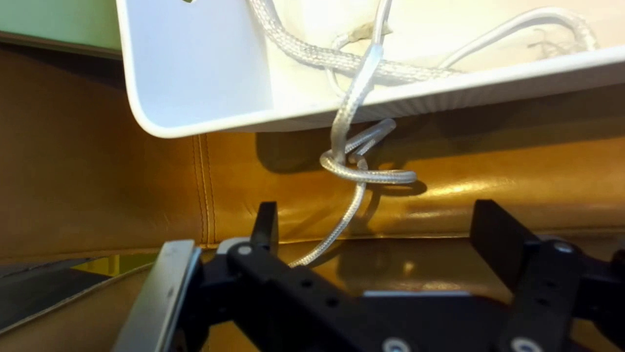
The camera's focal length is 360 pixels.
The straight-line distance between the surface at (566,18) and the surface at (63,201) is 37.0 cm.
Along the camera's viewing axis, the surface at (218,266) is 11.4 cm out.
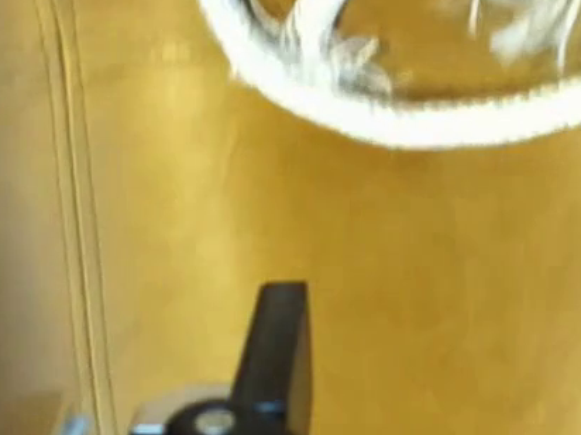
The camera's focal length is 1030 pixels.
The straight-line distance between the surface at (126,73) and the surface at (306,137) is 7.6 cm.
Along the camera's viewing axis, the surface at (52,124) is 40.6 cm out.
